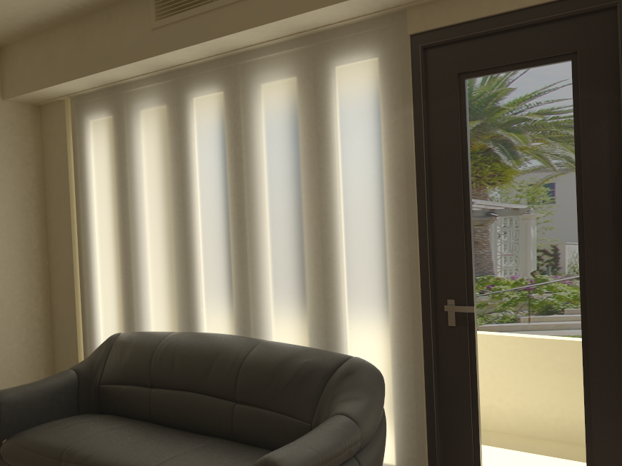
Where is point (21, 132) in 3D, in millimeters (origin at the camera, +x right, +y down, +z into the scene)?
(-2269, -790, 4986)

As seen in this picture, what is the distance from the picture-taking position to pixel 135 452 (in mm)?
3107

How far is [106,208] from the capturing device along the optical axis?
4.62 m

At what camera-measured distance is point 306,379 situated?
124 inches

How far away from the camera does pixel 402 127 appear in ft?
10.4

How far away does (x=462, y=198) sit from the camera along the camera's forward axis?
3.05 meters

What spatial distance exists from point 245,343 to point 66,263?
2188 mm

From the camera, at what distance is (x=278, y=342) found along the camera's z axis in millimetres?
3462

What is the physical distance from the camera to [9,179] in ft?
16.1

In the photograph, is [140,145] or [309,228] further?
[140,145]

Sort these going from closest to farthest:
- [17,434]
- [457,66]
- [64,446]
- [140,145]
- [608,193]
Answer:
[608,193] → [457,66] → [64,446] → [17,434] → [140,145]

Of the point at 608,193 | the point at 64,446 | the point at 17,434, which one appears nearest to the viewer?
the point at 608,193

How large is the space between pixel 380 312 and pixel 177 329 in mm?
1575

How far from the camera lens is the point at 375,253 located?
330 centimetres

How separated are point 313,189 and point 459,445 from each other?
5.03ft

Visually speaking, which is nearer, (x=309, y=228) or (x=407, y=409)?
(x=407, y=409)

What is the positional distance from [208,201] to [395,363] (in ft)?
5.17

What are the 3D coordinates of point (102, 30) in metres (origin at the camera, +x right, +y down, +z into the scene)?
(-1.35, -1.32, 4.12)

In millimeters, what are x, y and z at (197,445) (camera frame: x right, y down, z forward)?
(-566, 1061, 3156)

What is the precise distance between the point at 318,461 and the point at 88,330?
9.40 ft

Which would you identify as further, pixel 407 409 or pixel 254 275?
pixel 254 275

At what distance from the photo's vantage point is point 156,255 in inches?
170

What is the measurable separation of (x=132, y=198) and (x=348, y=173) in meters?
1.80
